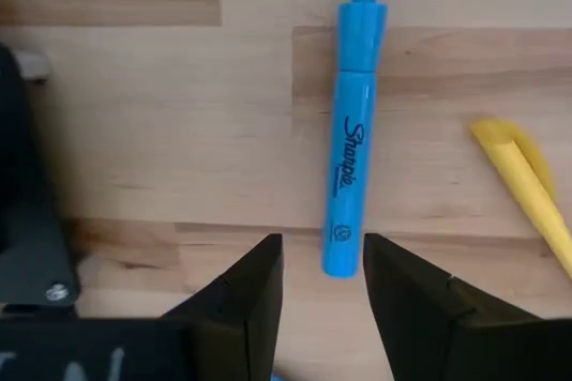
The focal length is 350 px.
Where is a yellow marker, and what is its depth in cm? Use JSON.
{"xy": [511, 149], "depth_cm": 14.5}
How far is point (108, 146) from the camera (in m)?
0.16
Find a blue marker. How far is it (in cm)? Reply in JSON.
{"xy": [351, 101], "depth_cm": 13.5}
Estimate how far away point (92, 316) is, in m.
0.20
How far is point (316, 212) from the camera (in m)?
0.17
